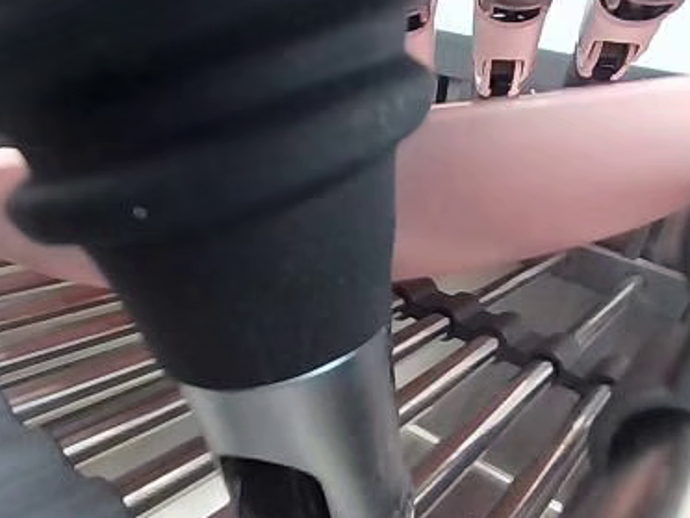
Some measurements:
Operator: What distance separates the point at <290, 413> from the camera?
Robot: The point at <290, 413> sits about 5.5 cm away.
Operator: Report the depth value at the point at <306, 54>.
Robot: It's 4.5 cm away.
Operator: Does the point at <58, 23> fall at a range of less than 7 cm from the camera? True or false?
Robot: True
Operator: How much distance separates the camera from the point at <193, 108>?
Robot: 4.5 cm.
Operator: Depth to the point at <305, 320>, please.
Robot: The point at <305, 320> sits about 5.5 cm away.
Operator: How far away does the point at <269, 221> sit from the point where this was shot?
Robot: Approximately 5.0 cm.
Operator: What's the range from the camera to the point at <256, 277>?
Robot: Roughly 5.2 cm from the viewpoint.
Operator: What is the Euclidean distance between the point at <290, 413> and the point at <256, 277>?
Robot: That's roughly 1.4 cm.
